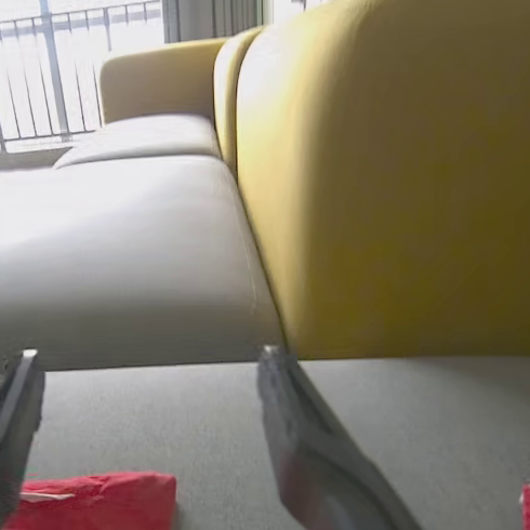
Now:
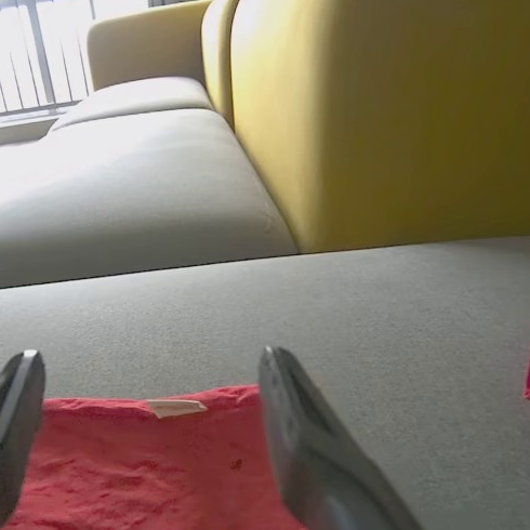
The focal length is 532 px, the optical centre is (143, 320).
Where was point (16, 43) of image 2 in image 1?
[33, 71]
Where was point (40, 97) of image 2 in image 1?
[53, 125]
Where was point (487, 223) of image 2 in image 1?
[482, 331]
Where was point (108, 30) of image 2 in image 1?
[121, 66]
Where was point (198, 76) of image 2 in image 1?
[210, 117]
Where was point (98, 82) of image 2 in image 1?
[110, 117]
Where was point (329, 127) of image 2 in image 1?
[316, 221]
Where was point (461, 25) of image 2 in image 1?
[459, 128]
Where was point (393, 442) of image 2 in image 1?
out of view
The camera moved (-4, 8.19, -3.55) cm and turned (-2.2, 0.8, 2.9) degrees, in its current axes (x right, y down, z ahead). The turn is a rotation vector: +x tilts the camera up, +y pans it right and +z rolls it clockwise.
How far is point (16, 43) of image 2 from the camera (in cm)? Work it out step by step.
Match in image 1: (33, 71)
Lens distortion: small
With the camera's turn undone = (33, 71) rotated by (2.2, -0.8, -2.9) degrees = (10, 51)
Shift in y = 51 - 43 = 8 px, too small to triangulate
Depth by eye ≈ 377.3 cm
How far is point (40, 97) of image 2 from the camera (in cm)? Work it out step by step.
Match in image 1: (53, 125)
Lens distortion: small
With the camera's turn undone = (53, 125) rotated by (2.2, -0.8, -2.9) degrees = (33, 106)
Shift in y = 106 - 97 = 9 px, too small to triangulate
Depth by eye ≈ 393.7 cm
